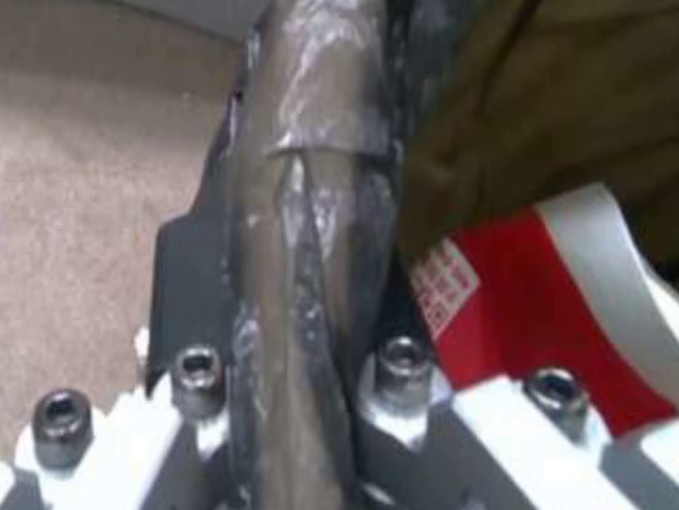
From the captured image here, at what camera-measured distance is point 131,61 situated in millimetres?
667

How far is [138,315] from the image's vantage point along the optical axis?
1.684 ft

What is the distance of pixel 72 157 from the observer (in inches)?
23.41

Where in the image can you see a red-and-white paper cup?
(517, 300)

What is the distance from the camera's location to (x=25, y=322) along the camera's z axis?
19.79 inches

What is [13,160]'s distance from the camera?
58.6 cm

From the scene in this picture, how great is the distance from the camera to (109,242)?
549 mm

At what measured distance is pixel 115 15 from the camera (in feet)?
2.311

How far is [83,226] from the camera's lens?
555 millimetres
